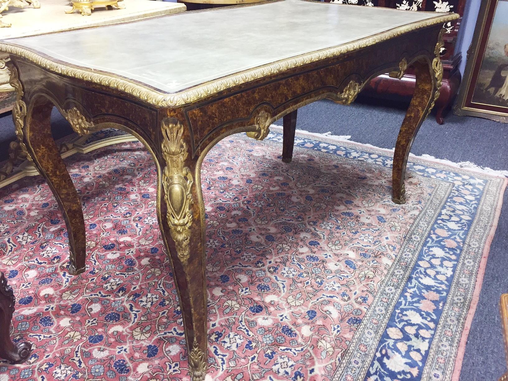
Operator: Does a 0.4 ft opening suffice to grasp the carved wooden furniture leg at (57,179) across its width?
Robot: yes
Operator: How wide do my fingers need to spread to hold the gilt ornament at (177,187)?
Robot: 0.2 ft
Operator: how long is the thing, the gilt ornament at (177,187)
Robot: 1.2 ft
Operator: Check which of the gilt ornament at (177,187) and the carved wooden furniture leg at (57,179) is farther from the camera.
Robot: the carved wooden furniture leg
